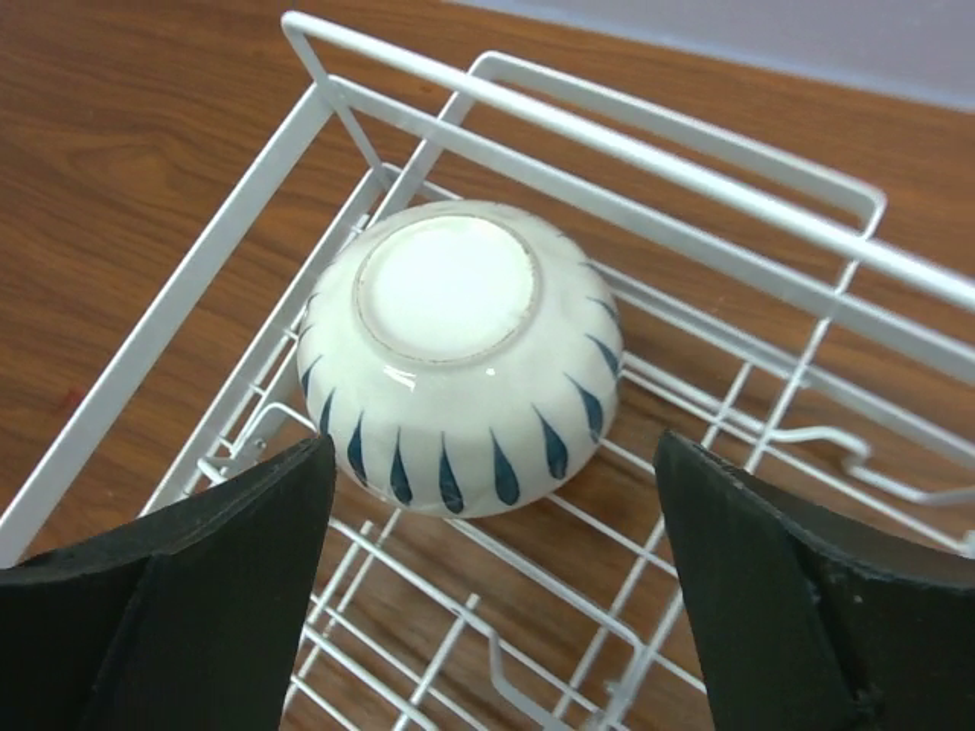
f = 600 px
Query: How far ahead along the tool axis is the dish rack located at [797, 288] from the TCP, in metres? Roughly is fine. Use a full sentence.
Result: Depth-wise, along the approach, the dish rack located at [797, 288] lies in front of the fingers by 0.04 m.
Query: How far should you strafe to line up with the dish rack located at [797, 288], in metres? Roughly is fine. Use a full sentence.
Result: The lateral move that lines the hand up with the dish rack located at [797, 288] is 0.08 m right.
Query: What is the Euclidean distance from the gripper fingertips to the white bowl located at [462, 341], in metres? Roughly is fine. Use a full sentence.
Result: The white bowl located at [462, 341] lies roughly 0.03 m from the fingertips.
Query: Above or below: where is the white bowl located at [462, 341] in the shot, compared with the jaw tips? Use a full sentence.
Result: The white bowl located at [462, 341] appears above the jaw tips in the shot.
